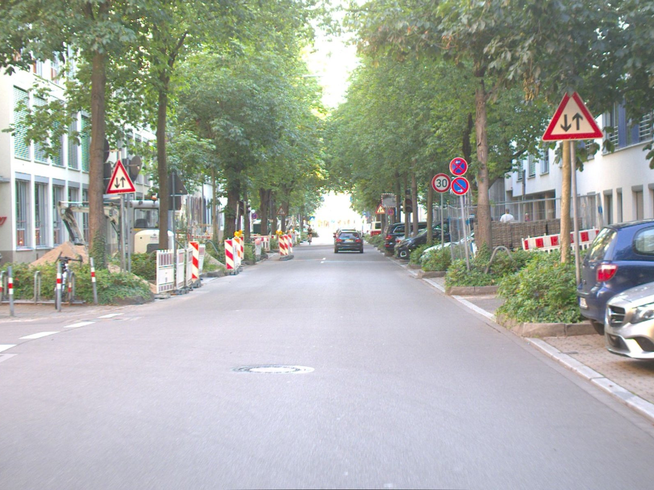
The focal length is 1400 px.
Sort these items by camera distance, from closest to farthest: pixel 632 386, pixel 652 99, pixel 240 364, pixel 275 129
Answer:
1. pixel 632 386
2. pixel 240 364
3. pixel 652 99
4. pixel 275 129

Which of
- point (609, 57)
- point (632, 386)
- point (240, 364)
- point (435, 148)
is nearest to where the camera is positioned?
point (632, 386)

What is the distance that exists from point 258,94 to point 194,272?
74.2ft

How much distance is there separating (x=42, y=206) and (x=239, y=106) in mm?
9748

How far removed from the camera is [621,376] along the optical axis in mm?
13993

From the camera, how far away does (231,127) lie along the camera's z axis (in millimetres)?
53782

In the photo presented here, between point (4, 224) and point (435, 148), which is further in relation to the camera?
point (435, 148)

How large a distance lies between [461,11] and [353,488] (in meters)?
12.5

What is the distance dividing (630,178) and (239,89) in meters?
17.0

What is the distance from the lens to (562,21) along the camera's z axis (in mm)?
17814

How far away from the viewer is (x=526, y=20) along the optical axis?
62.8 feet

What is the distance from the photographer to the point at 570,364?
15.6 meters

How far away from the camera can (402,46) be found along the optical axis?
20.7 metres

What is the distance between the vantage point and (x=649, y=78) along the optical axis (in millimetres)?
18824

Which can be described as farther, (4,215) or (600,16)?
(4,215)

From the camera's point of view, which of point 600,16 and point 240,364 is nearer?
point 240,364

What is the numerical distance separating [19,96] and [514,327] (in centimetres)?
3055

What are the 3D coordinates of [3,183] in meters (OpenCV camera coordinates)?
(-10.95, -2.07, 47.54)

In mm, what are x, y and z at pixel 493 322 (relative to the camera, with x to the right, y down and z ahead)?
(2609, 1206, 21887)

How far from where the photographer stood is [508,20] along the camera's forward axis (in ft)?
61.0

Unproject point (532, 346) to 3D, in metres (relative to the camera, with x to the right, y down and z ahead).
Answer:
(2.64, 1.29, 17.93)

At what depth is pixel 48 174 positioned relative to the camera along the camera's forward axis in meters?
51.3

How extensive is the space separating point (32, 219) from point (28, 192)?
1.48 meters
